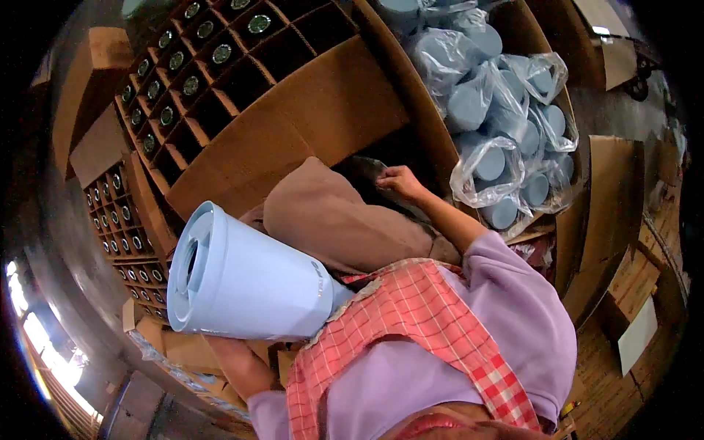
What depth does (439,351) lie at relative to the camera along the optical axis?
0.531ft

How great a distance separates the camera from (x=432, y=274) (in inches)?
9.46

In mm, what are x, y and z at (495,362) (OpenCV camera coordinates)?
(119, 114, 129)

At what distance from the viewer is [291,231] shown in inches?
11.69

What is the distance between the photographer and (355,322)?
0.242 meters

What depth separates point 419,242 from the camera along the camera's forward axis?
36.4 cm

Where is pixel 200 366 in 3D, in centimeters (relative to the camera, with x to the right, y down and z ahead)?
(-65.7, 64.3, 69.3)

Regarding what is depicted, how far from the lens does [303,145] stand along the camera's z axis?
0.481 m

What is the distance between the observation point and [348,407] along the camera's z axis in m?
0.163

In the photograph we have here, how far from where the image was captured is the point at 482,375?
127 millimetres

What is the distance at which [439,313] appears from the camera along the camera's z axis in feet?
0.629

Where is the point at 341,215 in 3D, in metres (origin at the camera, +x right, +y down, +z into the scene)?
(-0.009, -0.009, 0.308)
